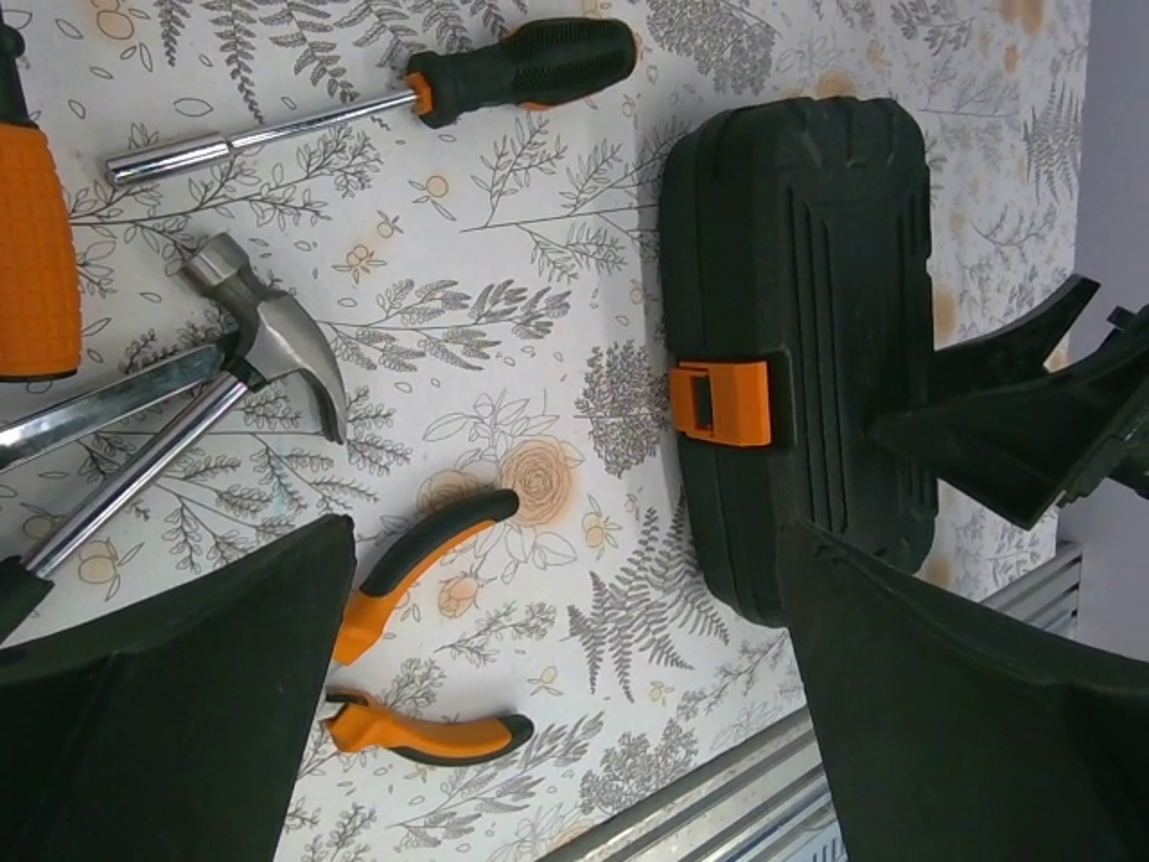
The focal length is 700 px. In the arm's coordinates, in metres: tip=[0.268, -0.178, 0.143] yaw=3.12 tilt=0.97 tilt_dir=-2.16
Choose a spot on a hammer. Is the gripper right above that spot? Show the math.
Hammer: at (280, 340)
Going straight down, the gripper lands at: (343, 461)
Error right in the image ≈ -0.025 m
Error up in the image ≈ 0.042 m
Image right, in the arm's axes = (cos(yaw), sin(yaw)) = (cos(3.12), sin(3.12)) = (-1.000, 0.022)
Image up, in the arm's axes = (-sin(yaw), cos(yaw)) = (-0.022, -1.000)
Move = error right × image right + error up × image up = -0.025 × (-1.000, 0.022) + 0.042 × (-0.022, -1.000) = (0.024, -0.043) m
New position = tip + move = (0.268, -0.178) + (0.024, -0.043) = (0.292, -0.221) m
Distance to move = √(0.024² + (-0.043)²) = 0.049 m
Lined up (within 0.02 m)? 0.049 ≥ 0.02, so no
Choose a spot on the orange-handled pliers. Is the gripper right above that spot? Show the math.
Orange-handled pliers: at (365, 722)
Going straight down, the gripper lands at: (343, 461)
Error right in the image ≈ -0.002 m
Error up in the image ≈ -0.092 m
Image right, in the arm's axes = (cos(yaw), sin(yaw)) = (cos(3.12), sin(3.12)) = (-1.000, 0.022)
Image up, in the arm's axes = (-sin(yaw), cos(yaw)) = (-0.022, -1.000)
Move = error right × image right + error up × image up = -0.002 × (-1.000, 0.022) + (-0.092) × (-0.022, -1.000) = (0.004, 0.092) m
New position = tip + move = (0.268, -0.178) + (0.004, 0.092) = (0.272, -0.086) m
Distance to move = √(0.004² + 0.092²) = 0.092 m
Lined up (within 0.02 m)? 0.092 ≥ 0.02, so no
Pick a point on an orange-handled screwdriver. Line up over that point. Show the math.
Orange-handled screwdriver: at (38, 255)
Going straight down, the gripper lands at: (343, 461)
Error right in the image ≈ -0.084 m
Error up in the image ≈ 0.062 m
Image right, in the arm's axes = (cos(yaw), sin(yaw)) = (cos(3.12), sin(3.12)) = (-1.000, 0.022)
Image up, in the arm's axes = (-sin(yaw), cos(yaw)) = (-0.022, -1.000)
Move = error right × image right + error up × image up = -0.084 × (-1.000, 0.022) + 0.062 × (-0.022, -1.000) = (0.083, -0.064) m
New position = tip + move = (0.268, -0.178) + (0.083, -0.064) = (0.351, -0.242) m
Distance to move = √(0.083² + (-0.064)²) = 0.105 m
Lined up before moving (within 0.02 m)? 0.105 ≥ 0.02, so no
